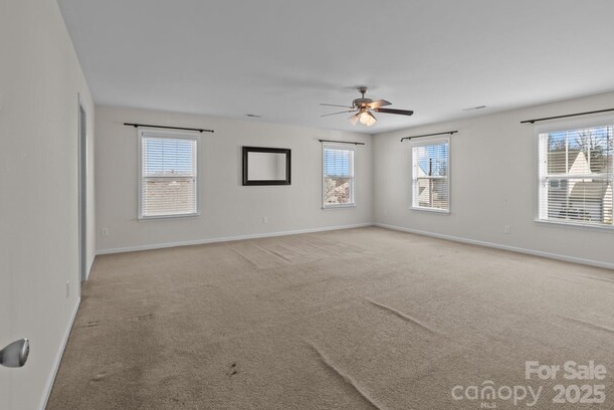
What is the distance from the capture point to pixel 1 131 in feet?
4.05

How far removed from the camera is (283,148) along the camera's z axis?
7.11 meters

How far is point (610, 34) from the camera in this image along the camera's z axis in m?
2.78

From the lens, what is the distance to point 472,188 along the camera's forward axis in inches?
246

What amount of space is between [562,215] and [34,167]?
636cm

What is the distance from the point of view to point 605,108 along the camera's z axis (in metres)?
4.51

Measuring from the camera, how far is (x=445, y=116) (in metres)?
6.14

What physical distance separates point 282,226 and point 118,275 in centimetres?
359

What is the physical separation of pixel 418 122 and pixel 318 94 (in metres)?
2.98

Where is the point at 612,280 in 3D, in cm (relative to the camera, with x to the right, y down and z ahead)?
(374, 93, 398)

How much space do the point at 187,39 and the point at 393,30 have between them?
1822mm

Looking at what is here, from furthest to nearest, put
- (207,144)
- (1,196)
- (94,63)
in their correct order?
(207,144)
(94,63)
(1,196)

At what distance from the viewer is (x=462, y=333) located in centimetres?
263

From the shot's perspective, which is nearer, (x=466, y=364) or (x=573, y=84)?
(x=466, y=364)

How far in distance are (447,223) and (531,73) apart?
3555 mm

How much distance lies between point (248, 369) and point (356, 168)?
6.64 metres

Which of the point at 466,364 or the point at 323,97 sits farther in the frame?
the point at 323,97

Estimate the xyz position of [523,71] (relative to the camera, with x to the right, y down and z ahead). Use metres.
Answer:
(2.46, -1.51, 3.69)

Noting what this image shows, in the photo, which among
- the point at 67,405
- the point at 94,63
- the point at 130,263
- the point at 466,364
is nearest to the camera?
the point at 67,405

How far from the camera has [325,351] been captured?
93.0 inches

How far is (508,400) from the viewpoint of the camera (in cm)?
186

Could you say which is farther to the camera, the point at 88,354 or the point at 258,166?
the point at 258,166

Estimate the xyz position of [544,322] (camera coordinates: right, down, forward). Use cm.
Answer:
(207, 102, 283)
